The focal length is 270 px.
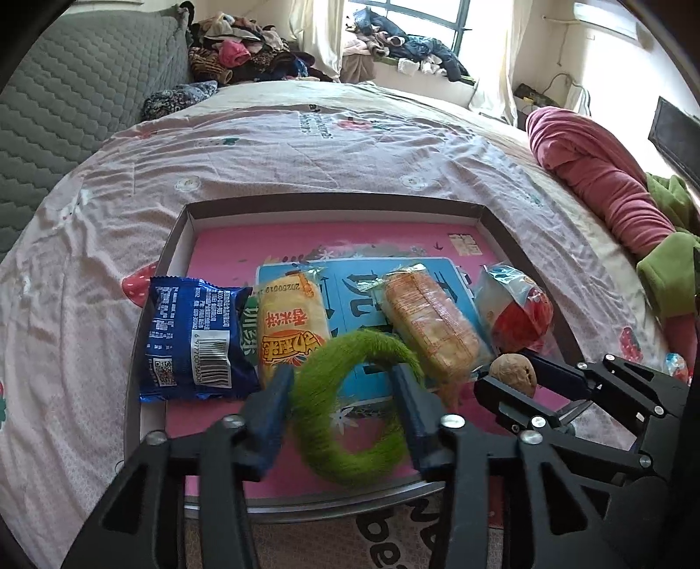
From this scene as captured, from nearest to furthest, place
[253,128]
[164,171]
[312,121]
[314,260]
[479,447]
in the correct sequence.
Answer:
[479,447] < [314,260] < [164,171] < [253,128] < [312,121]

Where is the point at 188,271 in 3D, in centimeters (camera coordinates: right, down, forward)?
(-12.5, -2.3, 18.8)

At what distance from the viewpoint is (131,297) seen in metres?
0.168

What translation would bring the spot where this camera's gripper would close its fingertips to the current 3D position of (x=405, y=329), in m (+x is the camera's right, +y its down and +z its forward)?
(0.035, -0.017, 0.026)

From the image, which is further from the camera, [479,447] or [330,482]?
[330,482]

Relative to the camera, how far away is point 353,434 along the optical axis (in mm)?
136

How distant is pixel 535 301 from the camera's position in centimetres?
14.4

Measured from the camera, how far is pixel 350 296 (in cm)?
19.3

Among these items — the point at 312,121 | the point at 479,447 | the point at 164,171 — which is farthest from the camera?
the point at 312,121

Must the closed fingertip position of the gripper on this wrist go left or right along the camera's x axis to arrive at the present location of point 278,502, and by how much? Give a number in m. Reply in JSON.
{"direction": "left", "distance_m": 0.035}

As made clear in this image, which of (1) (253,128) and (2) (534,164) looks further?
(2) (534,164)

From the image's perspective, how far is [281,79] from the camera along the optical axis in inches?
43.34

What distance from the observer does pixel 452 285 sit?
0.704 feet

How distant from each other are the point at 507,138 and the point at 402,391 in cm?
109.5

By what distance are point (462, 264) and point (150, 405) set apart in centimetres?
26.5

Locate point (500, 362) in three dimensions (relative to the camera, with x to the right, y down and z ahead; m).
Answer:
(0.087, 0.035, 0.132)

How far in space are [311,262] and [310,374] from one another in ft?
0.393

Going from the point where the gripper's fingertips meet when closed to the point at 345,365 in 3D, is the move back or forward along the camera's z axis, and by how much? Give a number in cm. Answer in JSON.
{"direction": "back", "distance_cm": 1.8}

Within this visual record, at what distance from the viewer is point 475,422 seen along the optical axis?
0.145 m

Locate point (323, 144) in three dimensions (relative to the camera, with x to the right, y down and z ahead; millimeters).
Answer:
(-33, -226, 346)

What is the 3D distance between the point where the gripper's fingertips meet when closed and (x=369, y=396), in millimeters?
32

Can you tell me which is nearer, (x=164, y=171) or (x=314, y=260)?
(x=314, y=260)

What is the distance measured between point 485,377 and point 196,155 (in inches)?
16.71

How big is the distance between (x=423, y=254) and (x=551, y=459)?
20.2cm

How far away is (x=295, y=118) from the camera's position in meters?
0.440

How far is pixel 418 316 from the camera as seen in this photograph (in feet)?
0.513

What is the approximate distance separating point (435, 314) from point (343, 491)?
0.115m
